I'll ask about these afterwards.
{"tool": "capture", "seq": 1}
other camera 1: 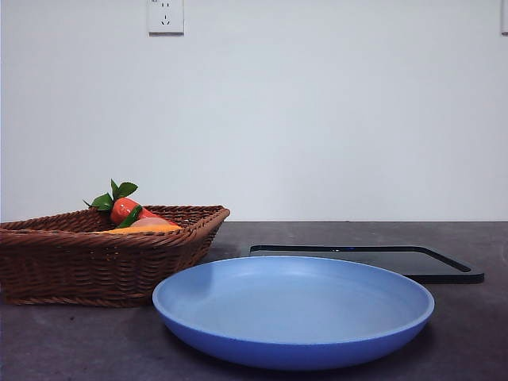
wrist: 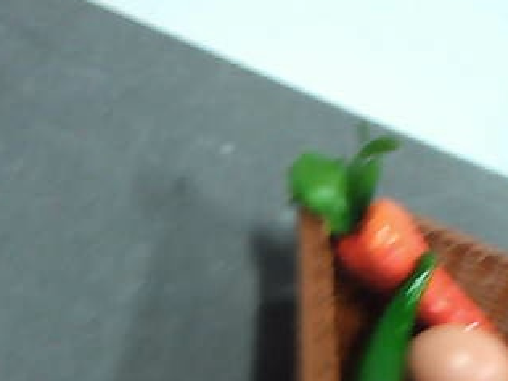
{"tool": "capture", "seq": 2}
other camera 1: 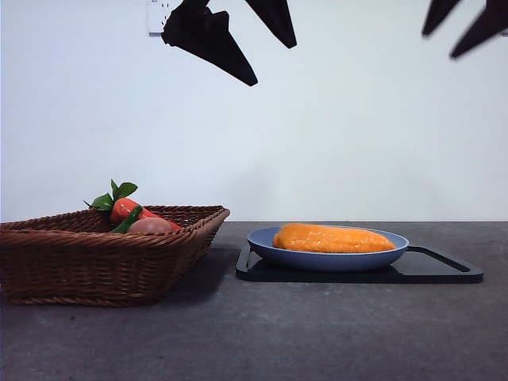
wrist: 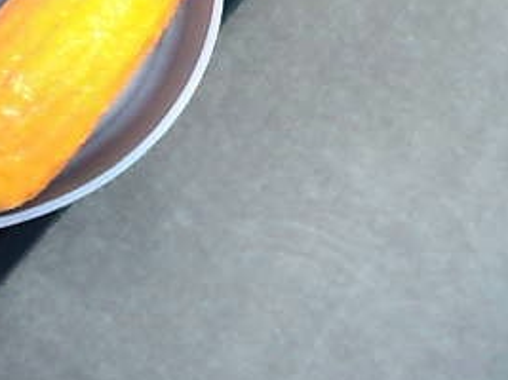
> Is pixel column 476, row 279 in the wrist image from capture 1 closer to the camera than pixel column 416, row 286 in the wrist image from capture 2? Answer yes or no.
No
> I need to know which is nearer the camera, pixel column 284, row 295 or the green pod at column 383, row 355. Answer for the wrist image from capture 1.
The green pod at column 383, row 355
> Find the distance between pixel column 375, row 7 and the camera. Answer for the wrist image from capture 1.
28.9 inches
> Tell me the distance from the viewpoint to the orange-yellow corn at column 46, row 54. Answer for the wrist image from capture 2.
11.0 inches
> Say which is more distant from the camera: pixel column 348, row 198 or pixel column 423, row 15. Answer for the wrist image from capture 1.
Pixel column 423, row 15
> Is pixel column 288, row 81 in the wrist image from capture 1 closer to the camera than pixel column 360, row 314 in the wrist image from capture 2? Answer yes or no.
No
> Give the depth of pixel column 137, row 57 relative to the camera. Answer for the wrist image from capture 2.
11.7 inches
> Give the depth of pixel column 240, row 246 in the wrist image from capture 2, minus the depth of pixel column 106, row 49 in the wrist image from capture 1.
-13.1 inches
